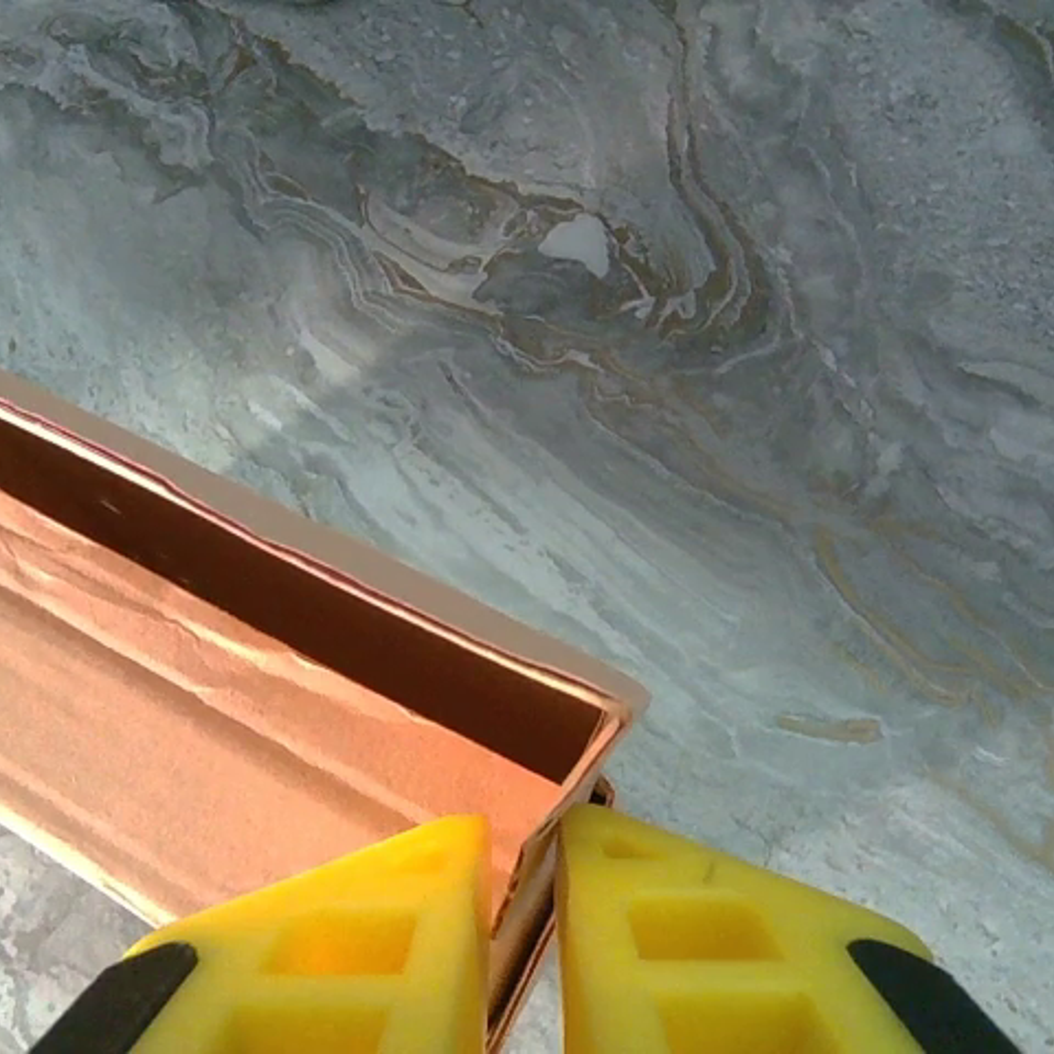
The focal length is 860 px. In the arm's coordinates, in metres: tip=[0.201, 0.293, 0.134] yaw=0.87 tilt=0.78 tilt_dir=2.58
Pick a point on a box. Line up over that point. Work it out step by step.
Box: at (137, 659)
Spot straight below the gripper: (586, 834)
Offset right in the picture ≈ -0.055 m
Offset up in the picture ≈ 0.025 m
Picture right, in the arm's axes = (cos(yaw), sin(yaw)) = (cos(0.87), sin(0.87)) = (0.645, 0.764)
Picture up, in the arm's axes = (-sin(yaw), cos(yaw)) = (-0.764, 0.645)
Move = offset right × picture right + offset up × picture up = -0.055 × (0.645, 0.764) + 0.025 × (-0.764, 0.645) = (-0.055, -0.026) m
Target = tip + move = (0.201, 0.293) + (-0.055, -0.026) = (0.146, 0.267) m
Distance to move = √((-0.055)² + (-0.026)²) = 0.061 m
Lined up before the move (within 0.02 m)? 0.061 ≥ 0.02, so no
